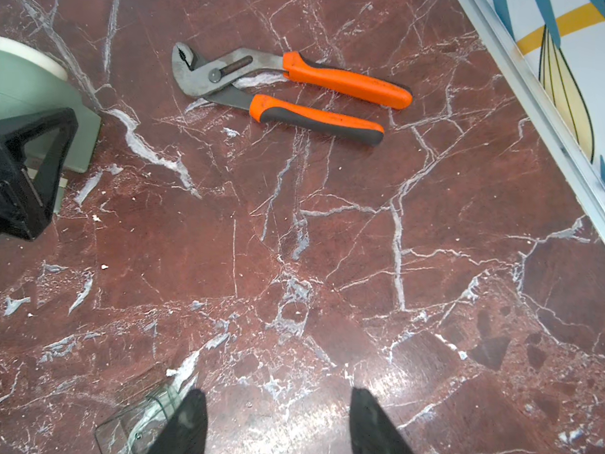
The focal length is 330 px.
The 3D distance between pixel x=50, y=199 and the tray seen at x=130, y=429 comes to 183 millimeters.
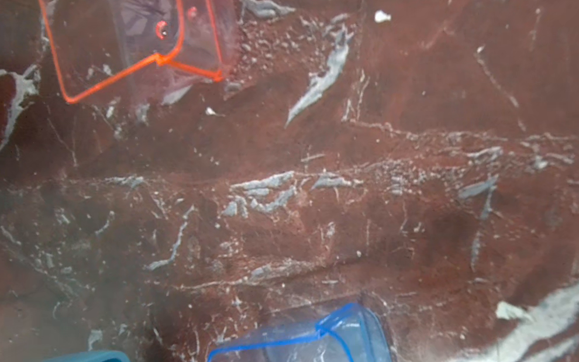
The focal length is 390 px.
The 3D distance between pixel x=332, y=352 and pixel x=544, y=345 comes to 76 millimeters.
